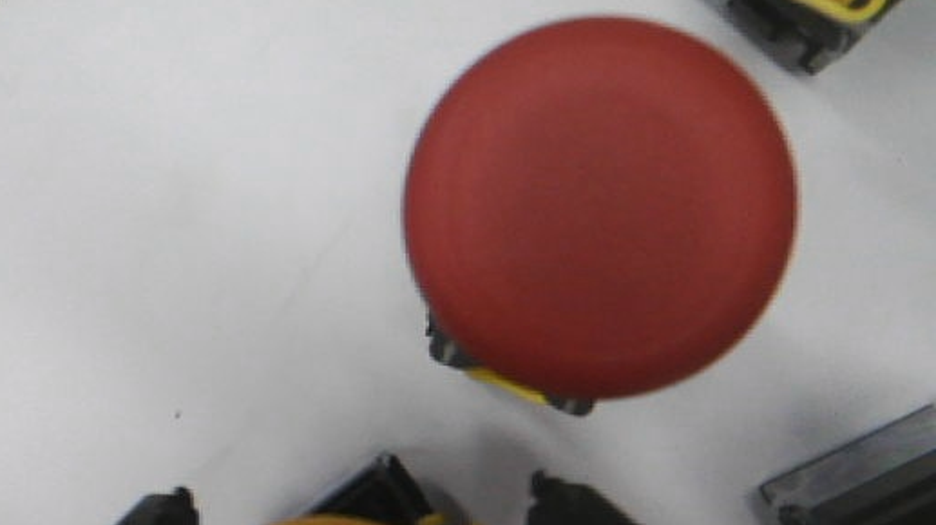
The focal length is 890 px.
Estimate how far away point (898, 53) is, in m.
0.155
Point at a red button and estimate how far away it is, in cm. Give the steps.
Location: (600, 189)
Endpoints: (404, 208), (795, 208)
Size in the image = 795 - 404 = 391 px
Physical size ≈ 3.8 cm
Distance from the camera = focal length · physical size / size in the image = 890 · 3.8 / 391 = 8.6 cm
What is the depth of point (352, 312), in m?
0.166
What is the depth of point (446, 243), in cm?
8.9
